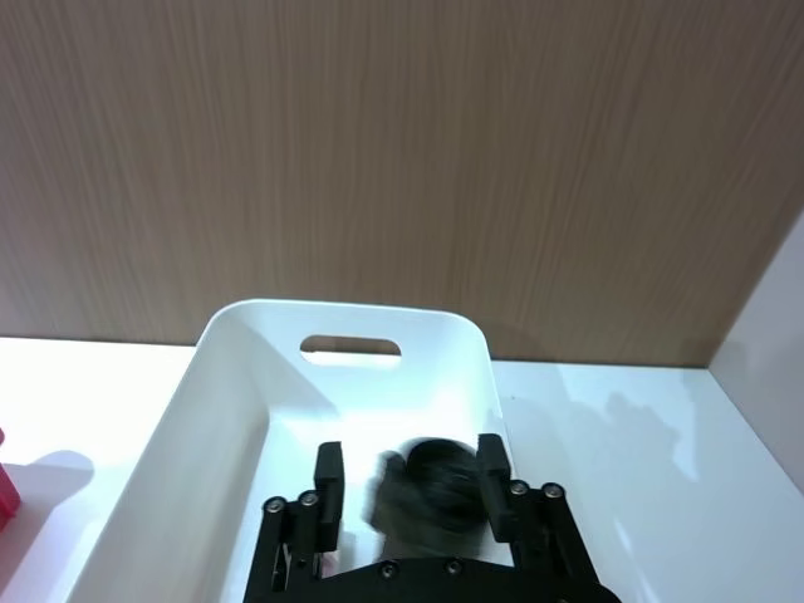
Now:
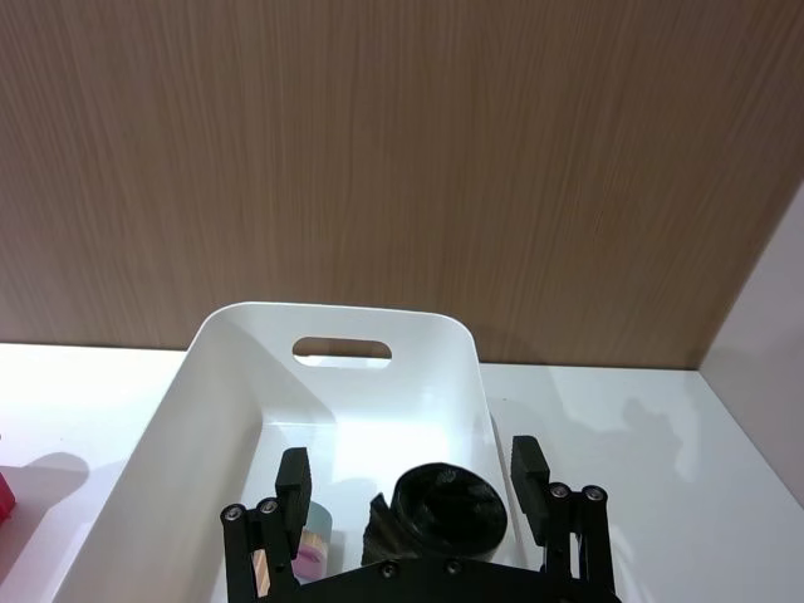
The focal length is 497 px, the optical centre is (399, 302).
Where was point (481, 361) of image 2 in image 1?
[492, 359]
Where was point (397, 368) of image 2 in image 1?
[407, 366]
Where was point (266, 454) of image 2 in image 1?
[275, 451]
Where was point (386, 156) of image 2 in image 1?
[397, 150]
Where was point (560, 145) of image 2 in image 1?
[575, 140]
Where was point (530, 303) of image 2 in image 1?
[540, 300]
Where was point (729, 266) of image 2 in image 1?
[742, 265]
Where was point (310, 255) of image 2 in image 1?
[318, 251]
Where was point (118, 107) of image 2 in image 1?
[123, 98]
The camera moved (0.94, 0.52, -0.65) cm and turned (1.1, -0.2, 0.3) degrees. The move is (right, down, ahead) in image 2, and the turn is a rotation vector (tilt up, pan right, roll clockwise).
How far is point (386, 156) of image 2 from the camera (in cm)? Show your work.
Match in image 1: (397, 150)
Lens distortion: small
Corrected for the turn = (397, 150) rotated by (-1.1, 0.2, -0.3) degrees = (398, 160)
Parallax in x = 398 - 386 = 12 px
Pixels from centre = 398 - 399 = -1 px
Depth = (focal length × move right - pixels from centre × move ahead) / parallax = (497 × 0.94 - (-1) × (-0.65)) / 12 = (467.18 - 0.65) / 12 = 466.53 / 12 = 38.9 cm
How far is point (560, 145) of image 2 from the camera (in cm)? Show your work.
Match in image 1: (575, 140)
Lens distortion: small
Corrected for the turn = (575, 140) rotated by (-1.1, 0.2, -0.3) degrees = (575, 149)
Parallax in x = 575 - 560 = 15 px
Pixels from centre = 575 - 399 = 176 px
Depth = (focal length × move right - pixels from centre × move ahead) / parallax = (497 × 0.94 - 176 × (-0.65)) / 15 = (467.18 - (-114.4)) / 15 = 581.58 / 15 = 38.8 cm
